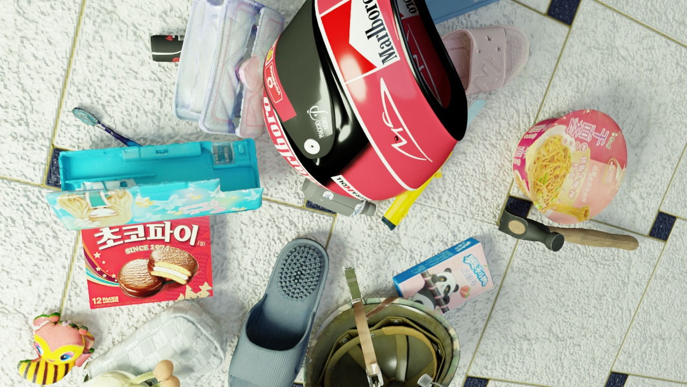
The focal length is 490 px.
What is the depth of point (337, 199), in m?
0.68
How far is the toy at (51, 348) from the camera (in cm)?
64.2
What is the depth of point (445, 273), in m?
0.78
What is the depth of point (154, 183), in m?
0.52
